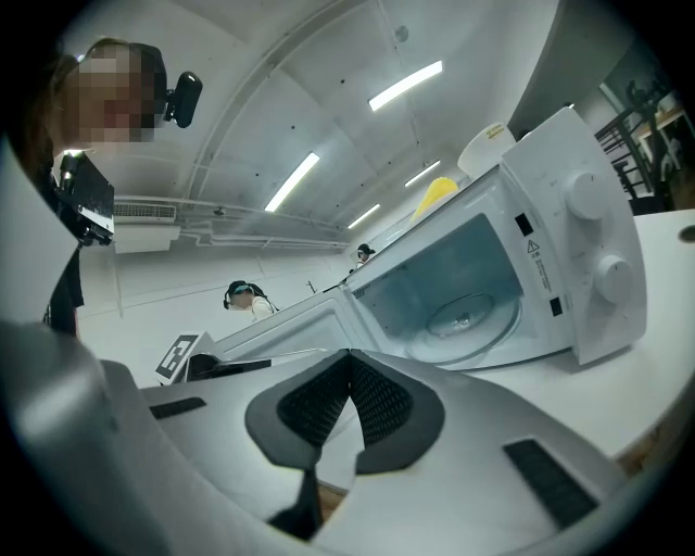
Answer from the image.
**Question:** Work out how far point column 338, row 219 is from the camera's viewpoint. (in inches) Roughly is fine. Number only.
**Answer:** 203

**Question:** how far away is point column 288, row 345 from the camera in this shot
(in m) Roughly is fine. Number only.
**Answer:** 0.27

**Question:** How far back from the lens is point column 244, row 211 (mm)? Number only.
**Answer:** 2736

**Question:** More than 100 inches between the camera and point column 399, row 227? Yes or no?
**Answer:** Yes.

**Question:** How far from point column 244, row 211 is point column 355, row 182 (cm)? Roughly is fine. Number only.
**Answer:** 274

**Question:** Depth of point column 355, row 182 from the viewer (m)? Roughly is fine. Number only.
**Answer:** 3.94

